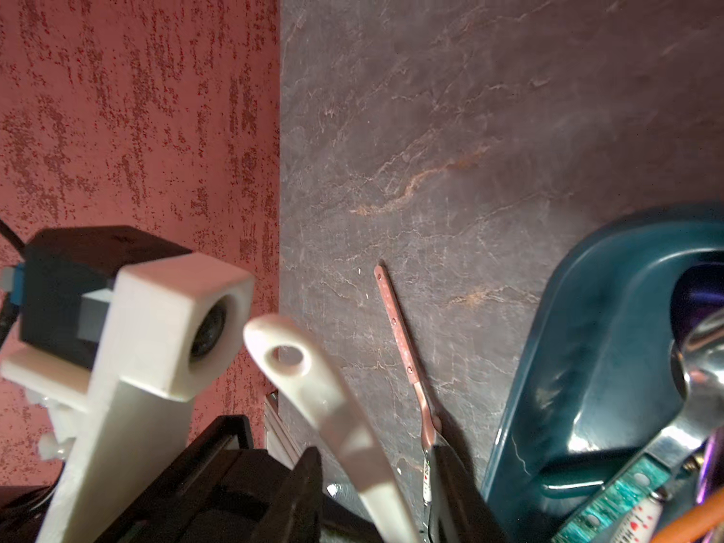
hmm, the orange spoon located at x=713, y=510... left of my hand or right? Right
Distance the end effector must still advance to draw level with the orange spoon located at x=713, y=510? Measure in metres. 0.021 metres
